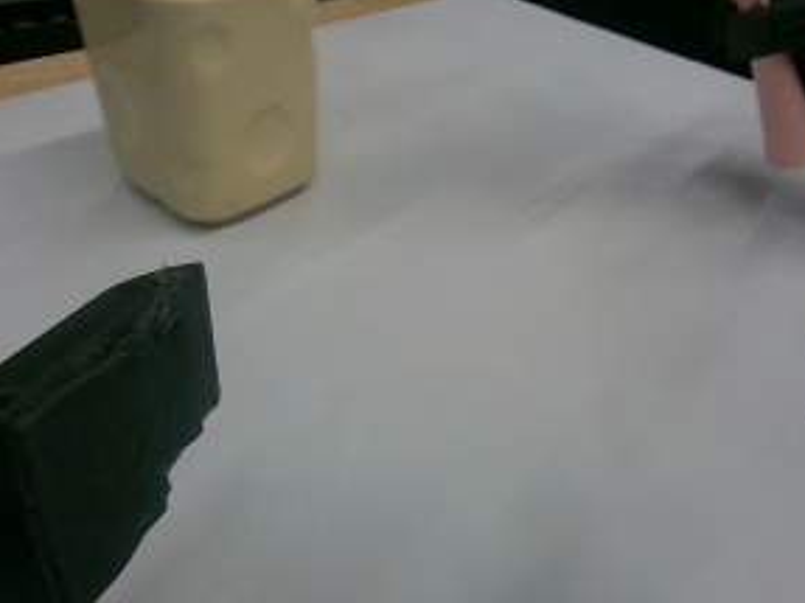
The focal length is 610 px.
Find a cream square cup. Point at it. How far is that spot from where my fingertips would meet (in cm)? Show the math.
Where the fingertips would meet: at (512, 302), depth ≈ 11.2 cm
Cream square cup: at (194, 4), depth ≈ 22.7 cm
Ahead = object depth - fingertip depth = 22.7 - 11.2 = 11.5 cm
Right of the fingertips ≈ -10.8 cm
Down from the fingertips ≈ -10.5 cm
Distance = √(ahead² + right² + down²) = √(11.5² + (-10.8)² + (-10.5)²) = 19.0 cm
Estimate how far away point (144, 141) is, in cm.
27.4
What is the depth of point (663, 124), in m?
0.465
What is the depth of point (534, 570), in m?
0.188
